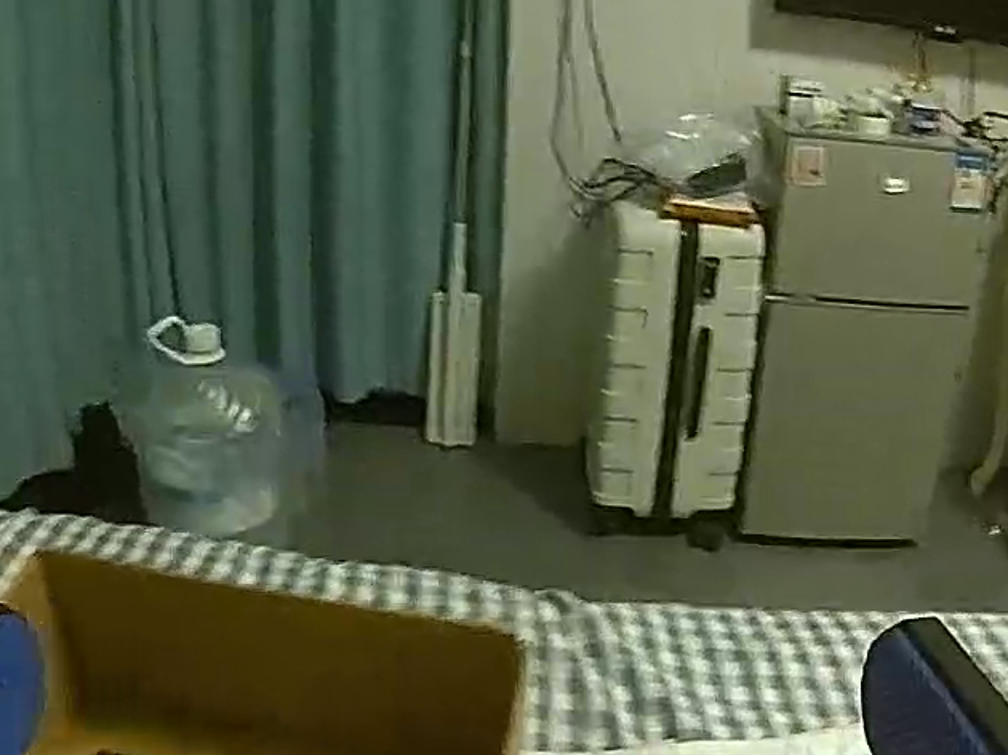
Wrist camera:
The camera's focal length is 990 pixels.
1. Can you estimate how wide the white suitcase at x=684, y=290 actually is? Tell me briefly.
roughly 27.5 cm
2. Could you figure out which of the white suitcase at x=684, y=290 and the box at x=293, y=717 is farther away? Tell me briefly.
It would be the white suitcase.
